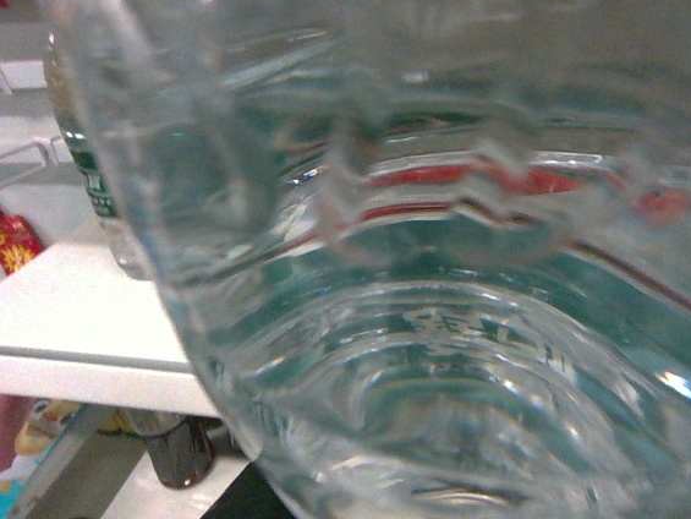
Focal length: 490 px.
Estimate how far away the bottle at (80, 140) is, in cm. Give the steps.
Physical size: about 18.4 cm
Opposite edges: (45, 54), (137, 278)
Size in pixels = sqrt((137 - 45)^2 + (278 - 54)^2) = 242 px
Depth = focal length * physical size / size in pixels = 490 * 18.4 / 242 = 37.3 cm
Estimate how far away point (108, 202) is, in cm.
36.9
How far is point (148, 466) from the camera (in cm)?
59.7
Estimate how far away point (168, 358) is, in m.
0.327
